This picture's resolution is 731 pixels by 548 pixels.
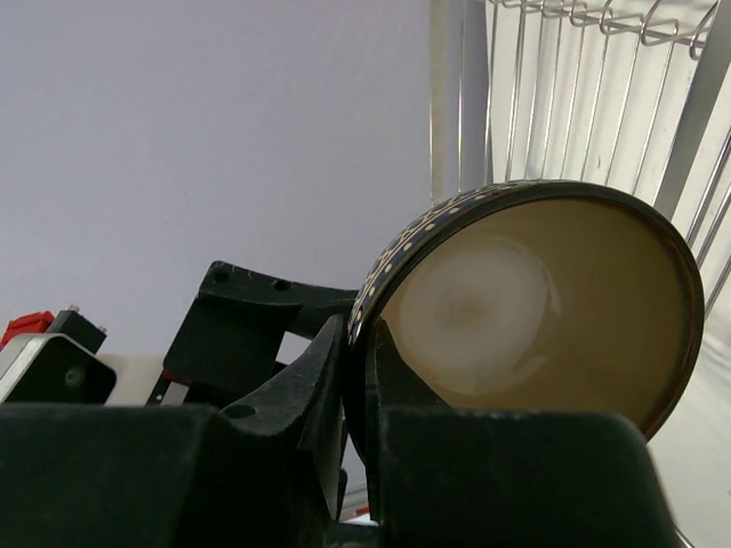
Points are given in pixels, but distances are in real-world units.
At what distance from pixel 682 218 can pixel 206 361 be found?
1.095 ft

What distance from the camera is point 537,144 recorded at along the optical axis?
494 millimetres

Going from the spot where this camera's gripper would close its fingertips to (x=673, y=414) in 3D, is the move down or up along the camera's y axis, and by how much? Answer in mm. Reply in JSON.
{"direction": "down", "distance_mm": 102}

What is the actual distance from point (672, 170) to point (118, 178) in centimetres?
61.5

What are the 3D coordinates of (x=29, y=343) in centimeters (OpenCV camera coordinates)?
(-14.5, 3.0, 18.7)

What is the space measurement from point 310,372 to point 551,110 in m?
0.440

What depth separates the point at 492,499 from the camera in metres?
0.030

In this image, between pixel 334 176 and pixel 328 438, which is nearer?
pixel 328 438

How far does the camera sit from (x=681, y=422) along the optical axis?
36.7 cm

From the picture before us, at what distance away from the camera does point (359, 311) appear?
0.127 metres

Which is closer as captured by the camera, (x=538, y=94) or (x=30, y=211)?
(x=538, y=94)

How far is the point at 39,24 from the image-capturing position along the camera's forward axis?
51.0 cm

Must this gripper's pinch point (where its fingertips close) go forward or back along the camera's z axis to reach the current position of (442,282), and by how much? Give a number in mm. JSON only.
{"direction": "forward", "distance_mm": 21}

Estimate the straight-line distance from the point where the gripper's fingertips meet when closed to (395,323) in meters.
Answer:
0.020

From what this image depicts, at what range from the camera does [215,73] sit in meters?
0.563

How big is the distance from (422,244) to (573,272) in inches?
2.92

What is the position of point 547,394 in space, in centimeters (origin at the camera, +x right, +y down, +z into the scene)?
(6.6, 4.7, 17.1)

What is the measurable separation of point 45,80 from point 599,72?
1.985ft

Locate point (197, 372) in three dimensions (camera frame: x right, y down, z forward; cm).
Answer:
(-8.8, 5.0, 22.2)

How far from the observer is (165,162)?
0.590 m

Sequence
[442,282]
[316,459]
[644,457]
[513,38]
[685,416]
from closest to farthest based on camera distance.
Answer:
[644,457] → [316,459] → [442,282] → [685,416] → [513,38]

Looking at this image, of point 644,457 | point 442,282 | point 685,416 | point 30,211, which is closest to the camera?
point 644,457

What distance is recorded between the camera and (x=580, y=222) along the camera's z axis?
0.474ft

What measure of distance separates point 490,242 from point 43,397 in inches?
7.63

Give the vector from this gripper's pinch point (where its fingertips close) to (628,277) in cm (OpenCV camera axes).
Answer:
(9.2, -1.6, 0.3)

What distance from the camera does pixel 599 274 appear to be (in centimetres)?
15.7
